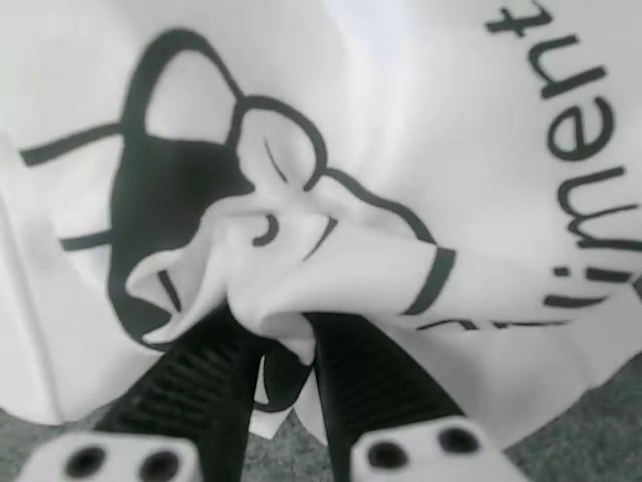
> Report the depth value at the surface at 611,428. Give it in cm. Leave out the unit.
13.5
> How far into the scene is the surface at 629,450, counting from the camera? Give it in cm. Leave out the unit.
13.7
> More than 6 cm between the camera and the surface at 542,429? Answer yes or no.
yes
